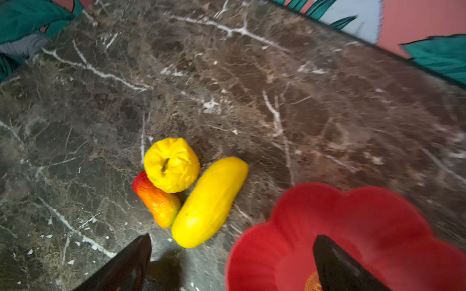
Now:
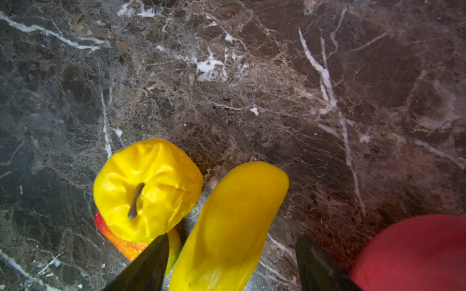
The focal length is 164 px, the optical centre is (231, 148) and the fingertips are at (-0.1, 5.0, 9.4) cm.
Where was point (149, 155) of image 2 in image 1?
[175, 143]
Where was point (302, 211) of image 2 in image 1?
[259, 193]
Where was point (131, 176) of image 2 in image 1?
[164, 153]
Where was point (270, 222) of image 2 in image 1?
[237, 190]
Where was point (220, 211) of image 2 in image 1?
[207, 176]
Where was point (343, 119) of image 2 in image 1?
[286, 140]
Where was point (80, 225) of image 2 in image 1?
[115, 195]
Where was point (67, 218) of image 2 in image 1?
[107, 190]
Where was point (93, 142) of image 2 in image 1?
[133, 143]
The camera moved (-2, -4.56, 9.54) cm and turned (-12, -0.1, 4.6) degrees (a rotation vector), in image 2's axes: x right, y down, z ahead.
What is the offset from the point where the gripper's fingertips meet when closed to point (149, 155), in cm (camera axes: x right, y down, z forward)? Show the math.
In image 1: (175, 143)
Lens distortion: small
With the camera's turn undone = (175, 143) rotated by (12, 0.1, -4.6) degrees = (172, 113)
Disparity in y = 113 − 155 = -42 px
Pixels from centre = 113 − 148 = -35 px
Depth = (focal length × move down − pixels from centre × move ahead) ÷ disparity = (164 × (-4.56) − (-35) × 9.54) ÷ (-42) = (-747.84 − (-333.9)) ÷ (-42) = -413.94 ÷ (-42) = 9.9 cm
Right of the camera = (x − centre x) × depth ÷ focal length = (149 − 231) × 9.9 ÷ 164 = -5.0 cm
Down from the camera = (y − centre y) × depth ÷ focal length = (155 − 148) × 9.9 ÷ 164 = 0.4 cm
From the fingertips = (right, down, depth) − fingertips = (-5.0, 0.4, 9.9) − (-0.1, 5.0, 9.4) = (-4.9, -4.6, 0.5) cm
Between the fingers? no
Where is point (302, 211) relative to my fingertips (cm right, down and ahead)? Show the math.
In image 1: (259, 193)
Lens distortion: small
With the camera's turn undone = (259, 193) rotated by (12, 0.1, -4.6) degrees = (260, 155)
Disparity in y = 155 − 211 = -56 px
Pixels from centre = 155 − 148 = 7 px
Depth = (focal length × move down − pixels from centre × move ahead) ÷ disparity = (164 × (-4.56) − 7 × 9.54) ÷ (-56) = (-747.84 − 66.78) ÷ (-56) = -814.62 ÷ (-56) = 14.5 cm
Right of the camera ≈ 6.3 cm
Down from the camera ≈ 5.3 cm
From the fingertips = (right, down, depth) − fingertips = (6.3, 5.3, 14.5) − (-0.1, 5.0, 9.4) = (6.4, 0.3, 5.1) cm
Between the fingers? no
